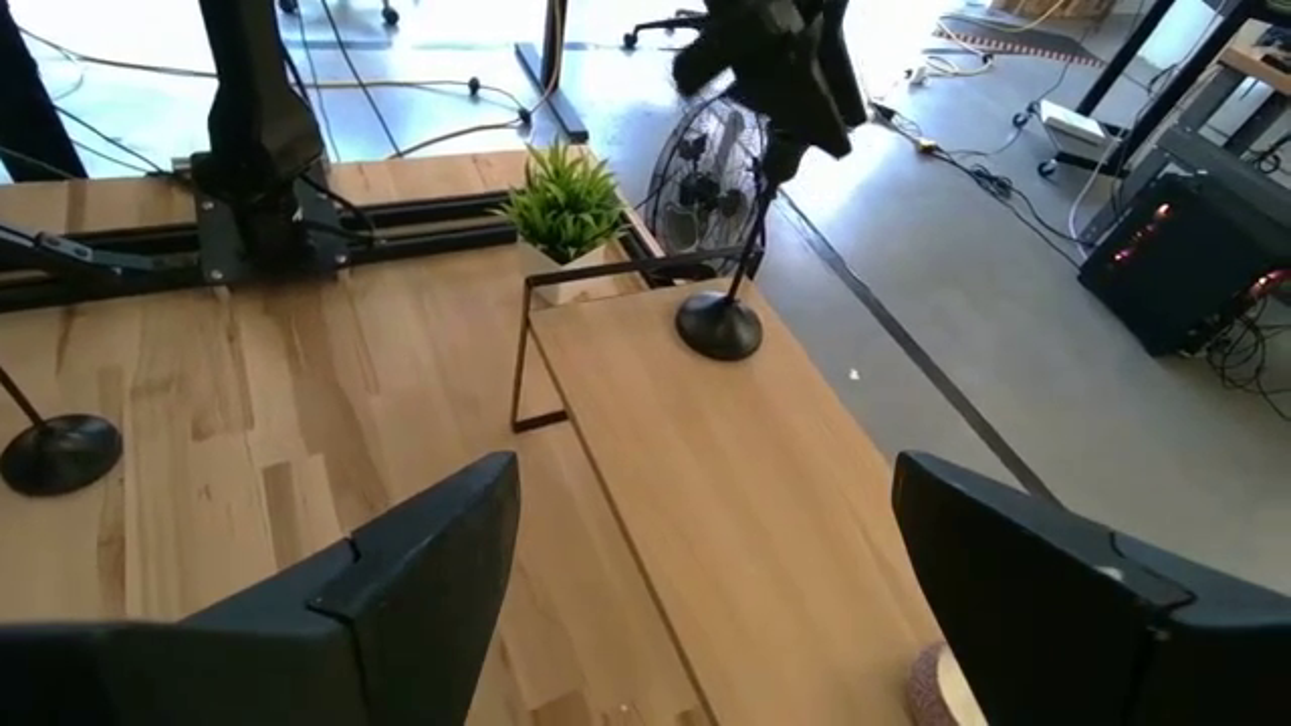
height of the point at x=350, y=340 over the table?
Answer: Its height is 0.0 cm.
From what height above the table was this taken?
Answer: It's 49.5 cm up.
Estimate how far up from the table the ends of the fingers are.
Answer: The drop is 40.5 cm.
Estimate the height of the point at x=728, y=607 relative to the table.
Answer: It's 14.7 cm up.
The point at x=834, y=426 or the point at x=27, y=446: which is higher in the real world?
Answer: The point at x=834, y=426 is higher.
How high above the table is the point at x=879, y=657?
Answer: It's 14.7 cm up.
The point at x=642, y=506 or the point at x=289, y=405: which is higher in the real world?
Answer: It's the point at x=642, y=506.
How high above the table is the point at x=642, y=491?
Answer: It's 14.6 cm up.
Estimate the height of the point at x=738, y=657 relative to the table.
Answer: Its height is 14.7 cm.
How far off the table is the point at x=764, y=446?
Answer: It's 14.6 cm up.
